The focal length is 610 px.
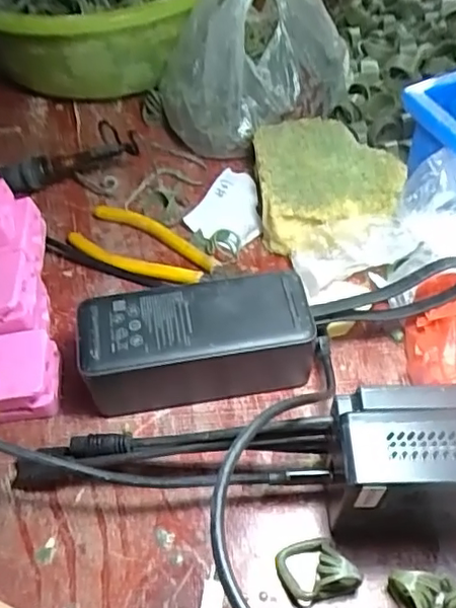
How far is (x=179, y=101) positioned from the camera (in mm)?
481

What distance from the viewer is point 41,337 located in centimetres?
36.2

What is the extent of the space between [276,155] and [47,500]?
27.3 cm

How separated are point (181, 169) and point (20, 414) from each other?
236 millimetres

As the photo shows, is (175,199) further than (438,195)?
Yes

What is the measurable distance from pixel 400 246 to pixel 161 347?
0.562 feet

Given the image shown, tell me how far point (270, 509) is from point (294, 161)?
23.7cm

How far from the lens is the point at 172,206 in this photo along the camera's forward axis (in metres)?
0.461

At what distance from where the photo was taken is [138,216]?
17.78 inches

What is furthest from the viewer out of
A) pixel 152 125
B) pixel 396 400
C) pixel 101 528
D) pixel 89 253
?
pixel 152 125

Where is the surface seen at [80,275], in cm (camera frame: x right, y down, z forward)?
(-10.3, -1.9, 43.0)

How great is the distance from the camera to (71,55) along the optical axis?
19.13 inches

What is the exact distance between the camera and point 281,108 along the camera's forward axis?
465 millimetres

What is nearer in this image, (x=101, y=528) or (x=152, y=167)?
(x=101, y=528)

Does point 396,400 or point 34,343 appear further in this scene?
point 34,343

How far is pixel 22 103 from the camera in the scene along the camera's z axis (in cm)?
55.6

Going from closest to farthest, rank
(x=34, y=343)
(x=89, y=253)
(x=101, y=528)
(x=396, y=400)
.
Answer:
(x=396, y=400), (x=101, y=528), (x=34, y=343), (x=89, y=253)

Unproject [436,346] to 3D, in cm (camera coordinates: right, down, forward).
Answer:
(12.3, 2.5, 35.4)

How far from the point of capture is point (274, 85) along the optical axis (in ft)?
1.494

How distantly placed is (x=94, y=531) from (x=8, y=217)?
19.3 centimetres

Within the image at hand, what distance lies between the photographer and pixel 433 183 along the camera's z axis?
0.391 metres

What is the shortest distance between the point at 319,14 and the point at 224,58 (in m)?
0.092

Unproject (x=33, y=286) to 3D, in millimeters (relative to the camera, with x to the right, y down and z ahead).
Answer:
(-121, -10, 382)
